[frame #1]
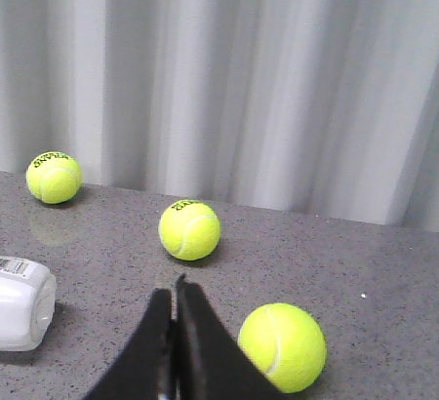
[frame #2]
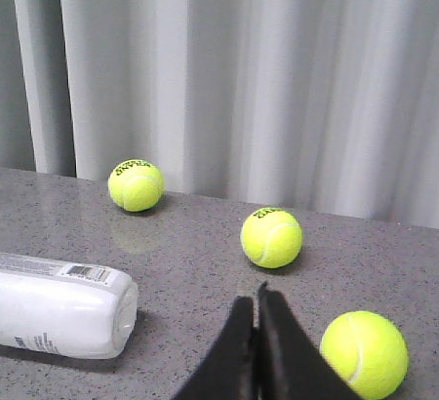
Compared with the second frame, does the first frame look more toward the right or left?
Right
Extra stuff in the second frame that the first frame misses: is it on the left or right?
Left
